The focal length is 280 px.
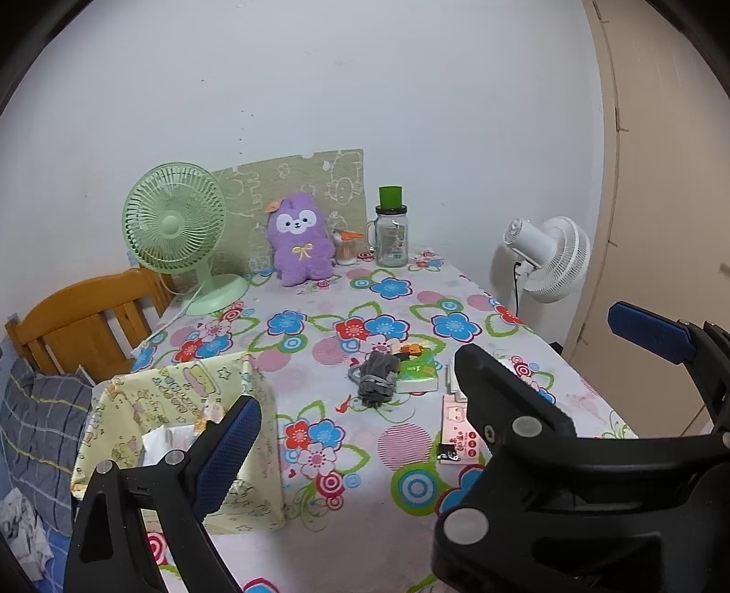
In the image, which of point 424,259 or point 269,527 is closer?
point 269,527

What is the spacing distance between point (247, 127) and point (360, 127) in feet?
0.907

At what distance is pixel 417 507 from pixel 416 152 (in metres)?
0.761

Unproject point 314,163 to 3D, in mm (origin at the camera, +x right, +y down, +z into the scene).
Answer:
(-123, -330, 642)

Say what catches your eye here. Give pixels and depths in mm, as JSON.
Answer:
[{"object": "green desk fan", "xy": [174, 237], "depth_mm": 417}, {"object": "yellow fabric box", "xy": [181, 398], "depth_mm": 253}, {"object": "green lid", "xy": [391, 198], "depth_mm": 598}, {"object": "purple plush", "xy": [301, 243], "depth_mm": 598}, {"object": "grey rolled cloth", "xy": [377, 375], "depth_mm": 303}, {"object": "green tissue pack", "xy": [419, 373], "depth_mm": 320}]

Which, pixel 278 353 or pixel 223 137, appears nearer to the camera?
pixel 278 353

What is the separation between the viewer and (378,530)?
0.593ft

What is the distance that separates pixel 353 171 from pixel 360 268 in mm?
256

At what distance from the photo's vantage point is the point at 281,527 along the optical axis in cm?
18.2

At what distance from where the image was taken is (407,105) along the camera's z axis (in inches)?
24.34

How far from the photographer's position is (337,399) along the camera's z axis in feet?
1.063

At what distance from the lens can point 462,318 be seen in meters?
0.460

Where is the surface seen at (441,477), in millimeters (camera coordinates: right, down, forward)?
(74, 171, 224)

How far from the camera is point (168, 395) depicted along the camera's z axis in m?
0.246

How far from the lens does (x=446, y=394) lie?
12.56 inches

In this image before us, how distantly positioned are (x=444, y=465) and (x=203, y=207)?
53.1cm

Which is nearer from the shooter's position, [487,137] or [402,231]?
[402,231]

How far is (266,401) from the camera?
0.875 ft
